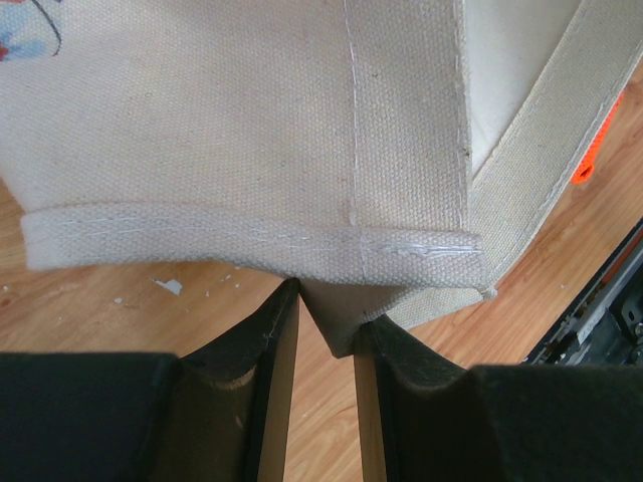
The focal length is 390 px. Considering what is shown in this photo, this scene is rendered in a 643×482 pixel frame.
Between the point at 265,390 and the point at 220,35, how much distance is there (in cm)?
8.9

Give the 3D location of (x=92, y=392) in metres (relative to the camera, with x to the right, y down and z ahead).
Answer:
(-0.020, 0.012, 0.032)

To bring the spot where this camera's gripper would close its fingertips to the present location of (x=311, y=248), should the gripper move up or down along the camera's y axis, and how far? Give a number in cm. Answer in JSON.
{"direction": "up", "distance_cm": 1.8}

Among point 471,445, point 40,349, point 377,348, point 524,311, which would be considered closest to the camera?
point 471,445

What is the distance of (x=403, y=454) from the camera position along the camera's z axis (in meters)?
0.06

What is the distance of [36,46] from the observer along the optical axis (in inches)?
3.91

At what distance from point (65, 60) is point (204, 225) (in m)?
0.06

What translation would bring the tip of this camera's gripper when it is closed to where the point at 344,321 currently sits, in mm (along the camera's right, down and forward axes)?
(6, 6, -27)

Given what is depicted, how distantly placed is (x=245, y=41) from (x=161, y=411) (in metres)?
0.10

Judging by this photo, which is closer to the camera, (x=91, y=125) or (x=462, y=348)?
(x=91, y=125)

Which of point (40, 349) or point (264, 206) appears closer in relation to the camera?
point (264, 206)

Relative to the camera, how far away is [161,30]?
103 millimetres

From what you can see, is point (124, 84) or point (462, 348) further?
point (462, 348)

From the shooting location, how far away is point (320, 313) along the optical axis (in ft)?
0.44

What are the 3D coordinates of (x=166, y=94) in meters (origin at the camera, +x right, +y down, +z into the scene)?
(-0.041, -0.038, 0.100)

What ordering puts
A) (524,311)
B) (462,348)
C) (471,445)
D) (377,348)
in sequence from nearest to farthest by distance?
(471,445)
(377,348)
(462,348)
(524,311)

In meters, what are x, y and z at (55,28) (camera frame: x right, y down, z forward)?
(-0.071, -0.056, 0.101)

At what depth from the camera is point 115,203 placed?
8.9 cm

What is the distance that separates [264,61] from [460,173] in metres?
0.06

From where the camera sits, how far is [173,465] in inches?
1.53

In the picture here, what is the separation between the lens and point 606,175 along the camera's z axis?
1.247 ft

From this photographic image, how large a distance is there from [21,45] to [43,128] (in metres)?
0.02

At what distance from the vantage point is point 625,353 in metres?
0.38

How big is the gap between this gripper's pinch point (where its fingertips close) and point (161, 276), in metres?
0.12

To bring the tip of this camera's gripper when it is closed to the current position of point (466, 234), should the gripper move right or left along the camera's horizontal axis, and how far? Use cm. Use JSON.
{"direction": "right", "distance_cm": 3.2}

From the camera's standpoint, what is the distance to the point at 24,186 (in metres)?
0.09

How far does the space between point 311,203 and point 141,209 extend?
0.04m
